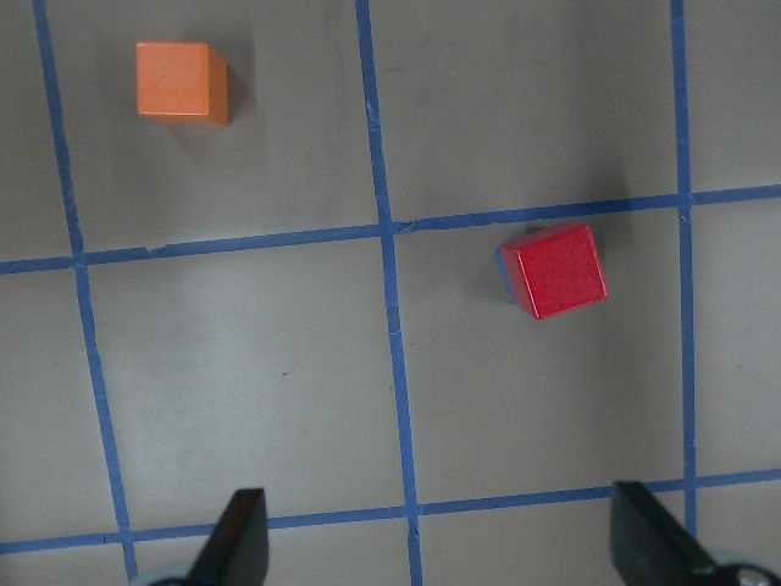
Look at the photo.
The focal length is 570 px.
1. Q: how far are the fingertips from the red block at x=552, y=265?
The fingertips are 23.1 cm from the red block at x=552, y=265.
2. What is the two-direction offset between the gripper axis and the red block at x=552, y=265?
The alignment correction needed for the red block at x=552, y=265 in the gripper frame is 8.8 cm right and 5.3 cm up.
